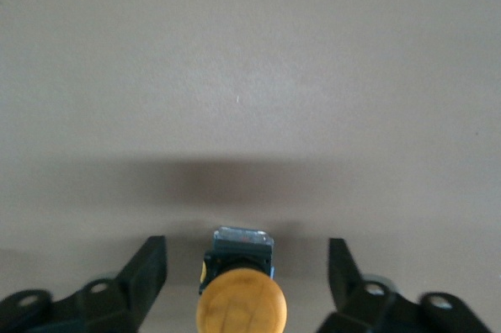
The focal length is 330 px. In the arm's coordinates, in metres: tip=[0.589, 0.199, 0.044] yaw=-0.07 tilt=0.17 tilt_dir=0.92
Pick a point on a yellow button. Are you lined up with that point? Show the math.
Yellow button: at (242, 304)
Going straight down, the gripper lands at: (248, 237)
Error right in the picture ≈ -0.004 m
Error up in the picture ≈ -0.014 m
Picture right, in the arm's axes = (cos(yaw), sin(yaw)) = (cos(-0.07), sin(-0.07)) = (0.998, -0.070)
Picture up, in the arm's axes = (-sin(yaw), cos(yaw)) = (0.070, 0.998)
Move = error right · picture right + error up · picture up = -0.004 · (0.998, -0.070) + (-0.014) · (0.070, 0.998) = (-0.005, -0.014) m
Target = tip + move = (0.589, 0.199) + (-0.005, -0.014) = (0.584, 0.185) m
Distance to move = √((-0.005)² + (-0.014)²) = 0.015 m
Lined up (within 0.02 m)? 0.015 < 0.02, so yes
